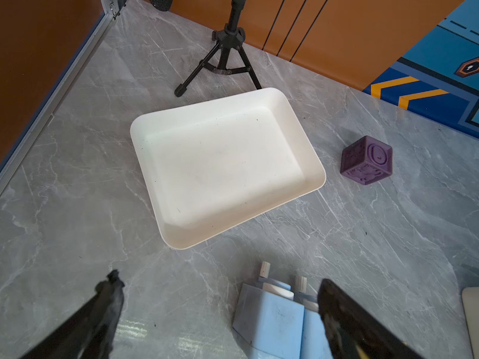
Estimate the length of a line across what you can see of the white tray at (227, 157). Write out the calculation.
True size ≈ 19.4 cm
Opposite edges: (197, 104), (250, 218)
Size in pixels = √((250 − 197)² + (218 − 104)²) = 126 px
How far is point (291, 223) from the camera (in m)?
0.333
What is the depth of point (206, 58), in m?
0.337
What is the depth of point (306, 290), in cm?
30.3
